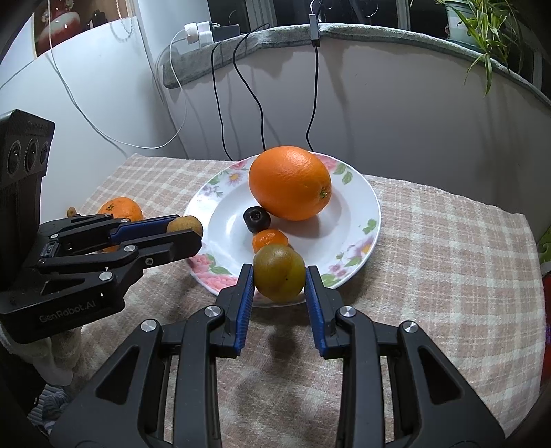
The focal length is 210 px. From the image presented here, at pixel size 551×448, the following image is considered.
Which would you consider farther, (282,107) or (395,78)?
(282,107)

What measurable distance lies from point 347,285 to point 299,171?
0.319 feet

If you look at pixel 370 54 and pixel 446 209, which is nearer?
pixel 446 209

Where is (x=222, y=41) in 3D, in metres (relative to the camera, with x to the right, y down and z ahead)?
(-0.113, -0.363, 0.314)

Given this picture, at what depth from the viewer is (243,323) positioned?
79mm

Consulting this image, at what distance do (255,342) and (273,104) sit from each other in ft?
1.390

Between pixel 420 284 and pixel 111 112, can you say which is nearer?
pixel 420 284

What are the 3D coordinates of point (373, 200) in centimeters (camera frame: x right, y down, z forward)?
(8.1, -1.5, 16.8)

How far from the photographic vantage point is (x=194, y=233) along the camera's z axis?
0.128m

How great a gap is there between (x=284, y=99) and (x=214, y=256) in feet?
1.159

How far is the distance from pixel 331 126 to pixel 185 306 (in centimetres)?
39.6

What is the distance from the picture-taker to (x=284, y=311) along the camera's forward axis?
15.0cm

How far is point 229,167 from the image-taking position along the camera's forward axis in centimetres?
23.5

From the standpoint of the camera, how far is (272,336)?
13.8 cm

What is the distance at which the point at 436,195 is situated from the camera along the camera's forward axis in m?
0.202

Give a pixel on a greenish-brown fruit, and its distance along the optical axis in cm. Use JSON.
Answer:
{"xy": [280, 273], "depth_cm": 10.8}

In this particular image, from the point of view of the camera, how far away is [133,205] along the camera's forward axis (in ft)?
0.702

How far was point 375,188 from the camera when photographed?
22.6cm
